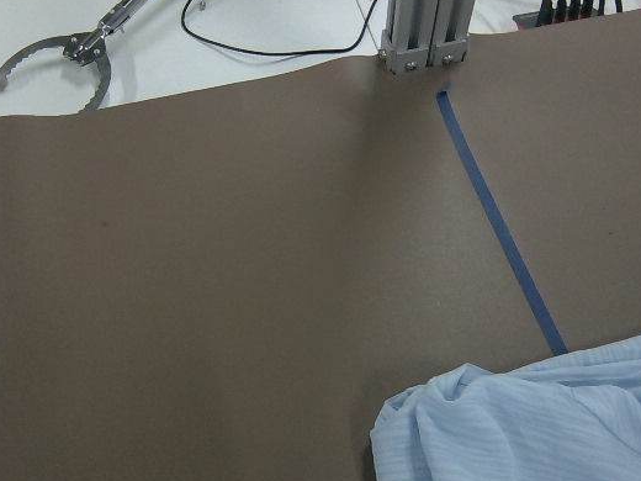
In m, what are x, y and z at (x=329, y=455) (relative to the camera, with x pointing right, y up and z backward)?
(0.005, -0.127, -0.333)

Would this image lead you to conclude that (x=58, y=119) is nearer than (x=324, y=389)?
No

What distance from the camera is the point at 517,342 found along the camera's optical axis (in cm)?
36.7

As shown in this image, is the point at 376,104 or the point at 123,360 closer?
the point at 123,360

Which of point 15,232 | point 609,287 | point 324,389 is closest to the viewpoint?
point 324,389

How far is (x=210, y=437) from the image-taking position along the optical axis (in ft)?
1.113

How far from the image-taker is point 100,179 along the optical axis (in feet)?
1.449

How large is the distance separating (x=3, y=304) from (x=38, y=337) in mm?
39

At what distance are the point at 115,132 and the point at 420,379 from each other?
0.306 m

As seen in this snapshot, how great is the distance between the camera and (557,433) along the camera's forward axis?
12.93 inches

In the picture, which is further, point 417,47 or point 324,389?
point 417,47

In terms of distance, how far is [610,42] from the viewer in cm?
50.7

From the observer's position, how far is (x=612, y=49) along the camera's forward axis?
50.3 centimetres

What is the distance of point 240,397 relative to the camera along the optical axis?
0.352m

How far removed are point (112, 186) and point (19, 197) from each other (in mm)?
70

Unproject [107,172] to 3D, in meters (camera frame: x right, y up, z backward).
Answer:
(-0.164, 0.053, -0.445)

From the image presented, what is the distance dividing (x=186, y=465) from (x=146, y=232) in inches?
6.64

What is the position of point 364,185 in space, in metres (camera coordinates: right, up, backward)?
(0.033, 0.041, -0.434)

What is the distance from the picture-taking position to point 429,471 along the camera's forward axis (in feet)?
1.045

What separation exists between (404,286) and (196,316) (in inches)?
5.57

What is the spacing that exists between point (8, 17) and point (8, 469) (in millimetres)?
584

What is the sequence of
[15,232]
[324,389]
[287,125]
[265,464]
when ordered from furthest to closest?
1. [287,125]
2. [15,232]
3. [324,389]
4. [265,464]

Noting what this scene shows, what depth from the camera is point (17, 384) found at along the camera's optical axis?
359 mm
